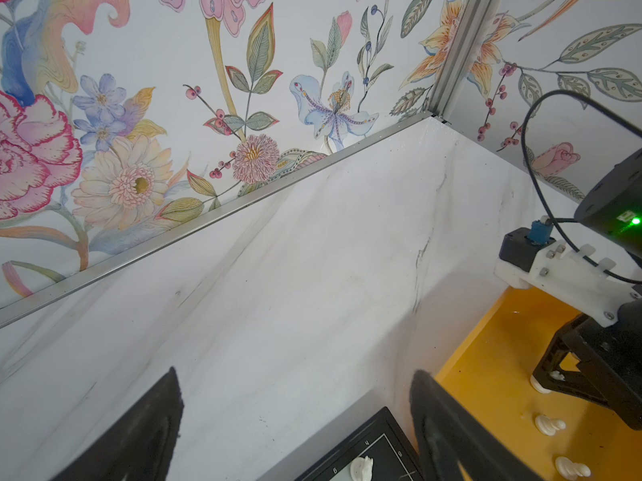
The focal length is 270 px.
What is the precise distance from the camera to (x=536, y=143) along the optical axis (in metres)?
0.565

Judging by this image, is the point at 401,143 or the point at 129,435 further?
the point at 401,143

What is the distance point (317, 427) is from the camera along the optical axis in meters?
0.274

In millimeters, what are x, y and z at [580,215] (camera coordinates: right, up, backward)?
(177, 17, -203)

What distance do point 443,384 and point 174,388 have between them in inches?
11.82

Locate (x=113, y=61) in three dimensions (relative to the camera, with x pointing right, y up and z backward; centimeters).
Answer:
(-21.8, 17.5, -25.9)

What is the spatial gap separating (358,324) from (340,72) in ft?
1.260

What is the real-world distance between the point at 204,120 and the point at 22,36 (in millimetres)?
180

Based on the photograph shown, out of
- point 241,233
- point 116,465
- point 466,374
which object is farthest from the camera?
point 241,233

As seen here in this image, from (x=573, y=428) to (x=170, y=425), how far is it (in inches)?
15.13

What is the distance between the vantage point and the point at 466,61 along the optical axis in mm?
583

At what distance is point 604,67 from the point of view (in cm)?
45.3

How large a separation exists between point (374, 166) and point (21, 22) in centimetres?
46.7

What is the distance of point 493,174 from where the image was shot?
0.514m

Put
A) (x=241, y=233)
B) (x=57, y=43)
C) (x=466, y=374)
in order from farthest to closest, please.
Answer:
(x=241, y=233)
(x=466, y=374)
(x=57, y=43)

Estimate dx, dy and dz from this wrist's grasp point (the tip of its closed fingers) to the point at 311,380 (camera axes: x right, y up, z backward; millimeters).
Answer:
(-2, -93, -202)

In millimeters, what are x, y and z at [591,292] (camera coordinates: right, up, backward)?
(218, -39, -243)

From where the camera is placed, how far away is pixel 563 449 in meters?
0.287

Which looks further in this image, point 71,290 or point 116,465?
point 71,290

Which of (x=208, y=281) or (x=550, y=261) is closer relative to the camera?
(x=550, y=261)

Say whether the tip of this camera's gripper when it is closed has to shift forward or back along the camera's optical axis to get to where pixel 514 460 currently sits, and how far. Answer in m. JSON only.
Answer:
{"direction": "back", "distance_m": 0.031}

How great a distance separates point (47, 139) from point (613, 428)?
64.2 centimetres

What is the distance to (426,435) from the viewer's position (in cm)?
8.9

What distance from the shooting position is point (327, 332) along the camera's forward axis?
0.328 m

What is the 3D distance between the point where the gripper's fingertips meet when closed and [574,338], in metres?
0.241

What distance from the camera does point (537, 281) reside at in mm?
266

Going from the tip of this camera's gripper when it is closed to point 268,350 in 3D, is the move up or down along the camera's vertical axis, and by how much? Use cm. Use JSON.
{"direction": "down", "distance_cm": 6.9}
